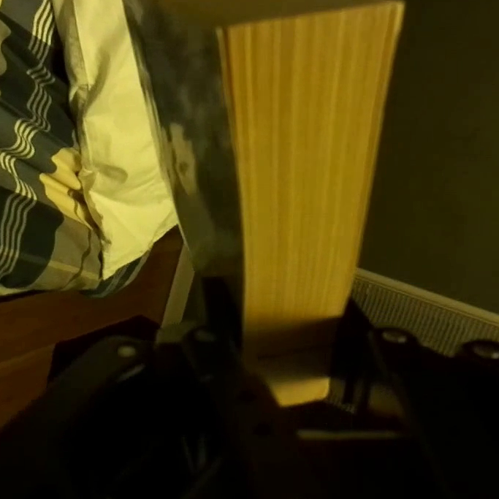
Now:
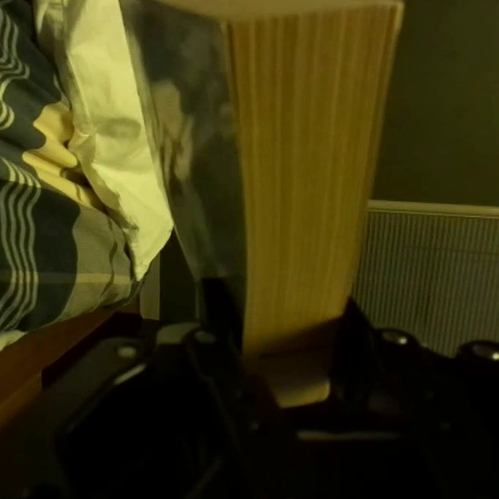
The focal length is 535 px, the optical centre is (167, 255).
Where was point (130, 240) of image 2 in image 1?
[104, 249]
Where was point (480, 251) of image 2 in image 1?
hidden
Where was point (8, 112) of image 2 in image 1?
[30, 149]
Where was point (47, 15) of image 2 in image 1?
[77, 93]
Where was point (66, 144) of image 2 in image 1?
[77, 173]
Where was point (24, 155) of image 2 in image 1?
[40, 176]
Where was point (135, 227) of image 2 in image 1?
[109, 242]
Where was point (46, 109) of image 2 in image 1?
[62, 150]
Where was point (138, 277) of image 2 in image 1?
[104, 277]
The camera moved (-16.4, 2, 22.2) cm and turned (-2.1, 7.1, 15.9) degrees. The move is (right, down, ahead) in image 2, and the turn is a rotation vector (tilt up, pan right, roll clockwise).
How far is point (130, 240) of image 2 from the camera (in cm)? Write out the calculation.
Same point in image 1: (104, 249)
Lens distortion: small
With the camera's turn undone = (104, 249) rotated by (2.1, -7.1, -15.9) degrees = (34, 256)
Disparity in x = 34 - 130 = -96 px
Pixels from centre = 34 - 167 = -133 px
Depth = (focal length * move right - pixels from centre * move ahead) / disparity = (535 * (-16.4) - (-133) * 22.2) / (-96) = (-8774 - (-2952.6)) / (-96) = -5821.4 / (-96) = 60.6 cm
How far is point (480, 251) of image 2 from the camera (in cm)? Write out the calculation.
Same point in image 1: hidden, so can't triangulate
Depth ≈ 215.3 cm
